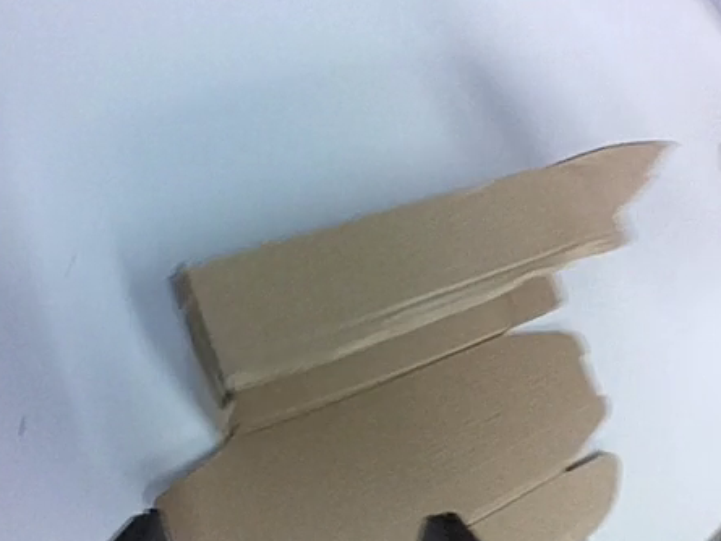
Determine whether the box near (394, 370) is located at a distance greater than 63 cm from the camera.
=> no
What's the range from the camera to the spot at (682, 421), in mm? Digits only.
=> 357
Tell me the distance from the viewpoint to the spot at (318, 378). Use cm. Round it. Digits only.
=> 29
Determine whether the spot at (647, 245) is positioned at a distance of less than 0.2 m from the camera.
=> no
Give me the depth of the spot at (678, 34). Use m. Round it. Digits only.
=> 0.55
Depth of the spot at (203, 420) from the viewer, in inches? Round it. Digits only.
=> 10
